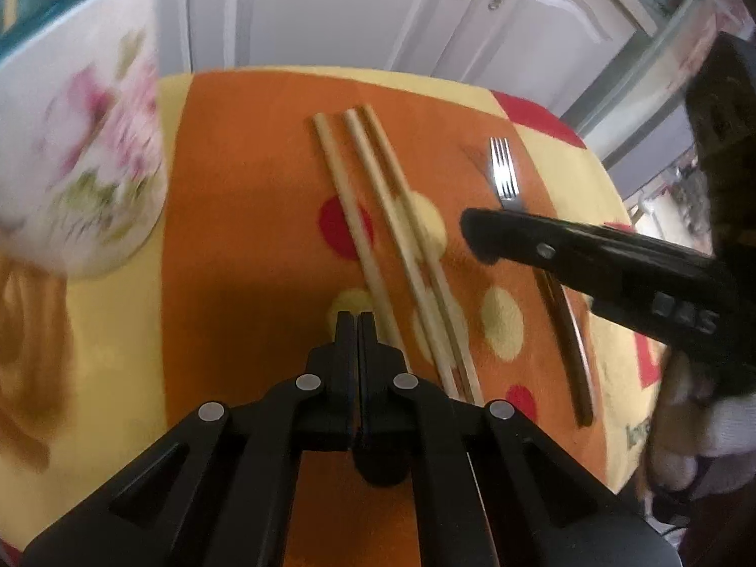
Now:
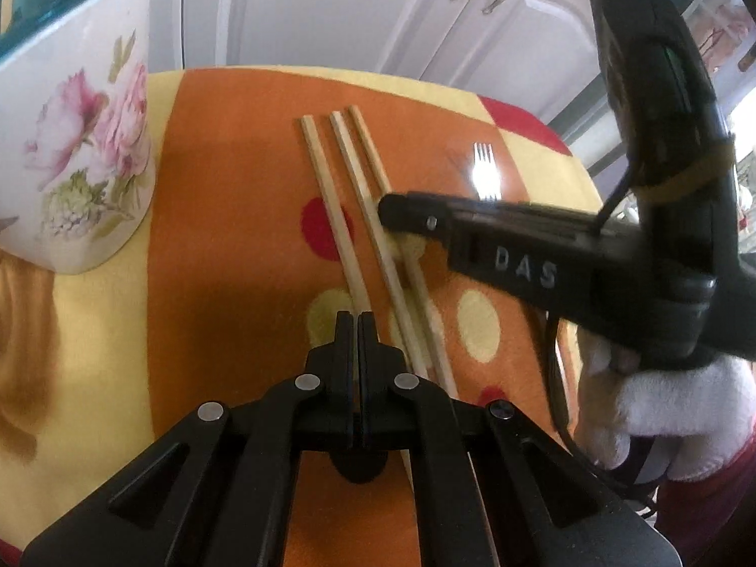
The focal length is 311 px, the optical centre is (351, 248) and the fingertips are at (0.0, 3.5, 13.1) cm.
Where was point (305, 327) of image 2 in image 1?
[326, 327]
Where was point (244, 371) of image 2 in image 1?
[262, 373]
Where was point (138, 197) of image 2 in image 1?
[150, 201]
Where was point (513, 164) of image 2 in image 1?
[529, 158]
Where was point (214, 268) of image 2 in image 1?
[230, 271]
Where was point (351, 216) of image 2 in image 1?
[370, 215]
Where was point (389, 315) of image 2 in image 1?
[412, 314]
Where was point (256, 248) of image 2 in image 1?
[272, 249]
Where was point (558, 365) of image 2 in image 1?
[582, 361]
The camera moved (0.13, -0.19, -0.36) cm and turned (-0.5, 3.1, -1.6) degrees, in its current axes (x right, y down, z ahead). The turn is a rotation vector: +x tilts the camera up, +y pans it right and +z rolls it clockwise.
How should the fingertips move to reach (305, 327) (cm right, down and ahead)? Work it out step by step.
Same point in image 1: (326, 327)
Lens distortion: small
Without the rotation = (326, 327) rotated by (0.5, -3.1, 1.6) degrees = (307, 324)
Parallax in y = 324 − 327 = -3 px, too small to triangulate
Depth by eye ≈ 13.3 cm
Right of the camera ≈ -2.1 cm
Down from the camera ≈ 3.5 cm
Offset = (right, down, depth) − fingertips = (-2.1, 3.5, 13.3) − (0.0, 3.5, 13.1) = (-2.1, 0.0, 0.2) cm
Is that point where the fingertips would close? maybe
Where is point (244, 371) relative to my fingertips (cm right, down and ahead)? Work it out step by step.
Same point in image 1: (262, 373)
Lens distortion: too large to triangulate
Depth by eye ≈ 11.8 cm
Right of the camera ≈ -4.5 cm
Down from the camera ≈ 5.1 cm
Offset = (right, down, depth) − fingertips = (-4.5, 5.1, 11.8) − (0.0, 3.5, 13.1) = (-4.5, 1.6, -1.3) cm
Is that point where the fingertips would close? maybe
